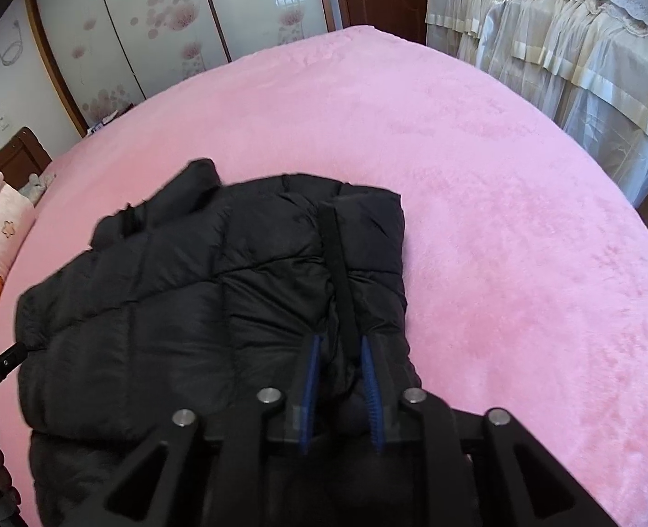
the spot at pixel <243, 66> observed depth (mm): 854
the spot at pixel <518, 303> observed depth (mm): 181
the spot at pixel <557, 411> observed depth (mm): 130
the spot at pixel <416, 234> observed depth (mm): 237
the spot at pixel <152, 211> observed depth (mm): 276
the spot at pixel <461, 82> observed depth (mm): 405
